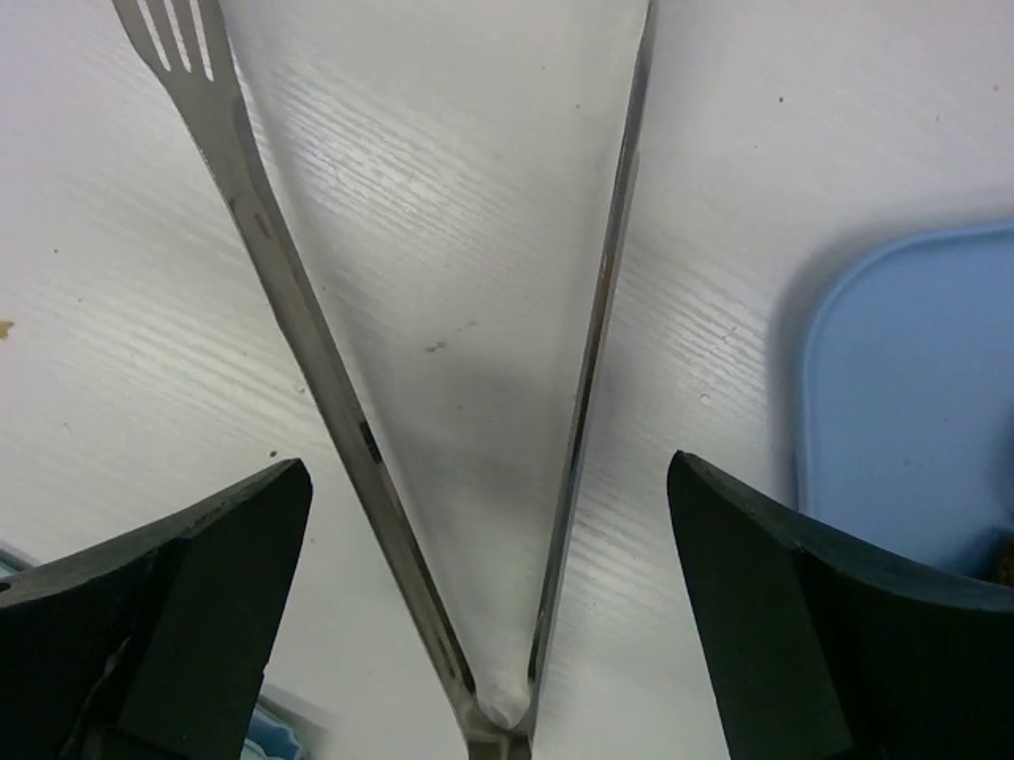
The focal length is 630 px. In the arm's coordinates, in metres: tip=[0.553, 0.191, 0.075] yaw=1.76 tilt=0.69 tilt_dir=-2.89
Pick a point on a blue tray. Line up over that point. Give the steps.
Blue tray: at (907, 383)
Going straight down, the gripper lands at: (498, 428)
Gap right in the picture ≈ 0.114 m
Gap up in the picture ≈ 0.014 m
Picture right, in the arm's axes = (cos(yaw), sin(yaw)) = (cos(1.76), sin(1.76)) = (-0.188, 0.982)
Picture up, in the arm's axes = (-sin(yaw), cos(yaw)) = (-0.982, -0.188)
Move = gap right × picture right + gap up × picture up = 0.114 × (-0.188, 0.982) + 0.014 × (-0.982, -0.188) = (-0.035, 0.109) m
Target = tip + move = (0.553, 0.191) + (-0.035, 0.109) = (0.518, 0.300) m
Distance to move = √((-0.035)² + 0.109²) = 0.114 m
Lined up already (within 0.02 m)? 0.114 ≥ 0.02, so no
